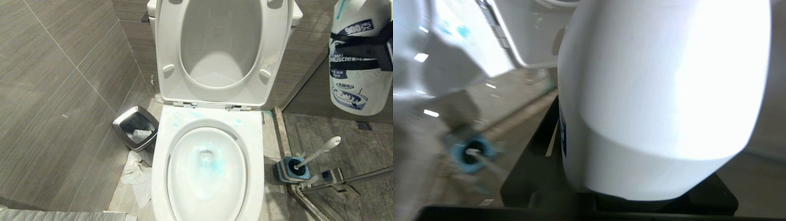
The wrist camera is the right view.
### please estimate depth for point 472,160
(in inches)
around 30.5 inches

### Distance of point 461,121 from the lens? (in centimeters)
around 74.8 centimeters

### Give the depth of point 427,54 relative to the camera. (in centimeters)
around 32.1 centimeters

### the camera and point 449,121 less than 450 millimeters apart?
no

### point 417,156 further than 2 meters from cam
no

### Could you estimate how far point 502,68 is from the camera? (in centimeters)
around 39.3 centimeters

